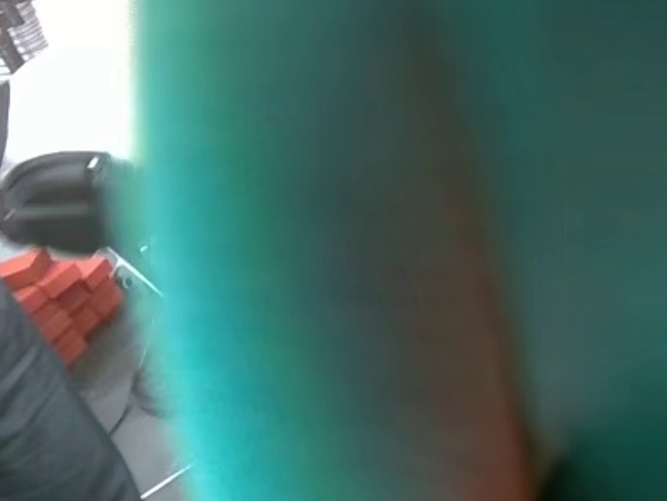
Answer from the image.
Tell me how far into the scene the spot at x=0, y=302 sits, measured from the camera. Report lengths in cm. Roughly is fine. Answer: ~67 cm.
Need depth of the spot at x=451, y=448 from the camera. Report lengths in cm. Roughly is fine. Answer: ~6 cm.
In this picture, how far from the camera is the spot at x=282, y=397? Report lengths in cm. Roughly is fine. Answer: ~6 cm.
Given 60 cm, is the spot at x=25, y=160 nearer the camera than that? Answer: Yes.
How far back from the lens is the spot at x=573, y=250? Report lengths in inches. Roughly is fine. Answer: ~2 in.
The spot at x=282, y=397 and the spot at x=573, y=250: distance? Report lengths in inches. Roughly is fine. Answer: ~1 in.
